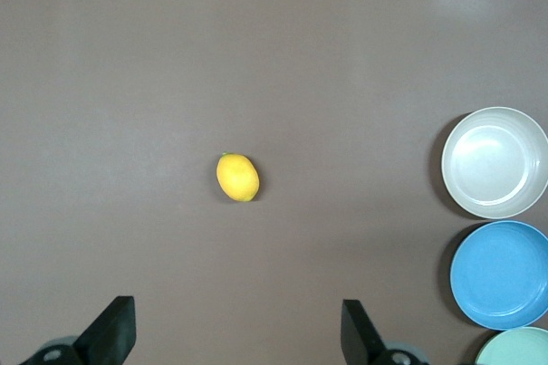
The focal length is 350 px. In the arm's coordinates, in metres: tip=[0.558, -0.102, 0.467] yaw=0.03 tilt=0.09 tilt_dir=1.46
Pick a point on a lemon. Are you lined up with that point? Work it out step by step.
Lemon: at (236, 175)
Going straight down, the gripper lands at: (252, 220)
Error right in the picture ~ -0.024 m
Error up in the picture ~ 0.079 m
Picture right, in the arm's axes = (cos(yaw), sin(yaw)) = (cos(0.03), sin(0.03)) = (1.000, 0.030)
Picture up, in the arm's axes = (-sin(yaw), cos(yaw)) = (-0.030, 1.000)
Move = error right * picture right + error up * picture up = -0.024 * (1.000, 0.030) + 0.079 * (-0.030, 1.000) = (-0.026, 0.078) m
New position = tip + move = (0.558, -0.102) + (-0.026, 0.078) = (0.532, -0.024) m
Length of the move = sqrt((-0.026)**2 + 0.078**2) = 0.082 m
Lined up (within 0.02 m)? 0.082 >= 0.02, so no
